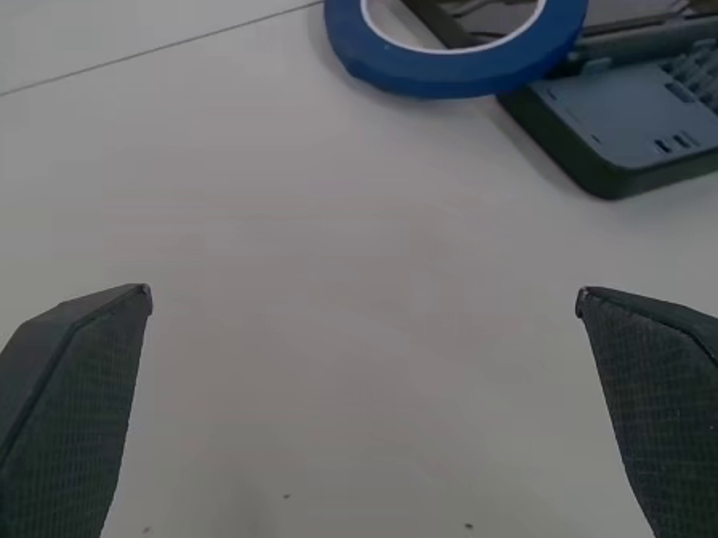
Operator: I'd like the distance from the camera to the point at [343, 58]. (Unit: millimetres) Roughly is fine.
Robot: It's 279 millimeters away.
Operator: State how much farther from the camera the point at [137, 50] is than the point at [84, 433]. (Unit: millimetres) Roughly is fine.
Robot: Looks like 201 millimeters.
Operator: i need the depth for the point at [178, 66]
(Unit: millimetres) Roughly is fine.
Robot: It's 269 millimeters away.
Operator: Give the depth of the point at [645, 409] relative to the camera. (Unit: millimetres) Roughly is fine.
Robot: 87 millimeters or so.
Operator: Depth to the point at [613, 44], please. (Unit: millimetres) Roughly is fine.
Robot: About 289 millimeters from the camera.
